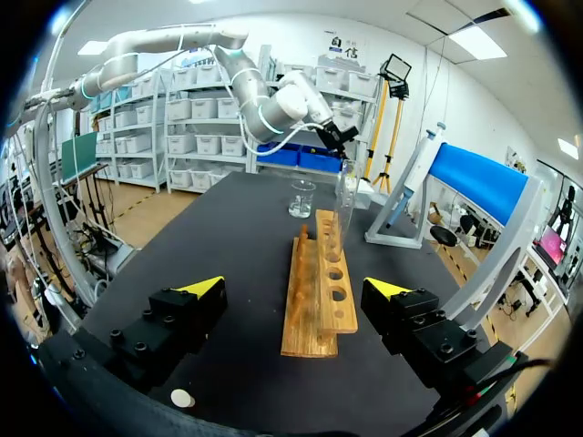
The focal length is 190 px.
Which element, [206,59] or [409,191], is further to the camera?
[206,59]

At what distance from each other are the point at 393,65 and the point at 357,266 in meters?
1.78

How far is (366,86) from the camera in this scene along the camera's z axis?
1480 millimetres

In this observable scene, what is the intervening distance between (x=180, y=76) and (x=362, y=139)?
220.4cm

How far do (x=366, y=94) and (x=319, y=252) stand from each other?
6.177 feet

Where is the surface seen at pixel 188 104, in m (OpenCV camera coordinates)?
(-1.203, -1.220, 1.658)

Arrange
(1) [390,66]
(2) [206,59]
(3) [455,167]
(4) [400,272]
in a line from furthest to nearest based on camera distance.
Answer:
(2) [206,59] > (1) [390,66] > (4) [400,272] > (3) [455,167]

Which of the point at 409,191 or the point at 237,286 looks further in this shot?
the point at 409,191

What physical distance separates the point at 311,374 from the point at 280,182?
65.3cm

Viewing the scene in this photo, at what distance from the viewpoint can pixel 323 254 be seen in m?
0.25

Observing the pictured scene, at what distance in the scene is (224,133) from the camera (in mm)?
2242

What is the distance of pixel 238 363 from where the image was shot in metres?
0.17

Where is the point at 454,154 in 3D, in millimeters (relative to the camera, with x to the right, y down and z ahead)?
(261, -97, 225)

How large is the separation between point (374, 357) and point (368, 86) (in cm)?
201.2

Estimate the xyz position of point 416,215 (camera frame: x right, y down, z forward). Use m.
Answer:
(1.707, 0.033, 2.321)

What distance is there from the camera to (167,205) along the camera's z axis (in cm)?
193.4

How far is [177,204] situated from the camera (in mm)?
1984

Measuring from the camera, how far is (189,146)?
2028mm

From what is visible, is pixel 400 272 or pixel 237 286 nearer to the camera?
pixel 237 286

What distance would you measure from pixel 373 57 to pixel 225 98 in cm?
187.8

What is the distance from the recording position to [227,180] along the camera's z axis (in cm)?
69.1

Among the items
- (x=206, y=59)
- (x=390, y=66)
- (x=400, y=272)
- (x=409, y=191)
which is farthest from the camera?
(x=206, y=59)

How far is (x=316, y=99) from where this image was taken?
0.50m
